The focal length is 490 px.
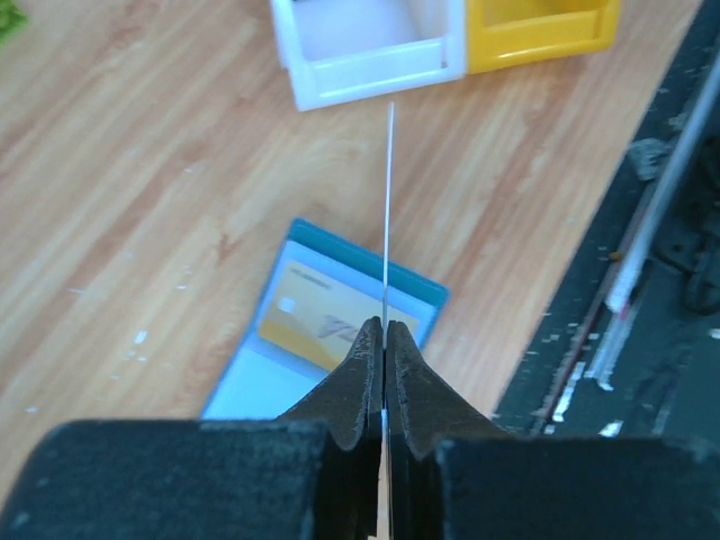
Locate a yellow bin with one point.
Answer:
(540, 23)

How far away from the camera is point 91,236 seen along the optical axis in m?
0.323

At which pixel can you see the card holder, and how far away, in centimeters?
(243, 388), 28.9 centimeters

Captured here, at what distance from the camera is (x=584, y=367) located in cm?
31.3

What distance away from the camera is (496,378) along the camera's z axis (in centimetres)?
30.7

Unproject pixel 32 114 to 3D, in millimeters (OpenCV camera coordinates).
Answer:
(-224, -107, 346)

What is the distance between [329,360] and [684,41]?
40.5cm

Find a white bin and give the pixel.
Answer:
[371,46]

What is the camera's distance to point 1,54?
1.173 ft

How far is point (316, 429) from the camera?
35mm

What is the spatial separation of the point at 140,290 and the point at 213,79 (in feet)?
0.530

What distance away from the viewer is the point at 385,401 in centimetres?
8.9

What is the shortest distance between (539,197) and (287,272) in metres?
0.189

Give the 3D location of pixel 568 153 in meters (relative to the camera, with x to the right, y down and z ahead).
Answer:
(0.157, -0.088, 0.357)

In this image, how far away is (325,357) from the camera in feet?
0.969

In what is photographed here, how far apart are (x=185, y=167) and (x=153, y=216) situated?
0.040 m

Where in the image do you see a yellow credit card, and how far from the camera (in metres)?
(326, 321), 0.291 metres

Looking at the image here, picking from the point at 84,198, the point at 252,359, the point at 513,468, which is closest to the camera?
the point at 513,468

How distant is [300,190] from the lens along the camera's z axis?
0.338 metres

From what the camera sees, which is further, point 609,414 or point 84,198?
point 84,198

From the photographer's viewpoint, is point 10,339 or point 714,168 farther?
point 714,168
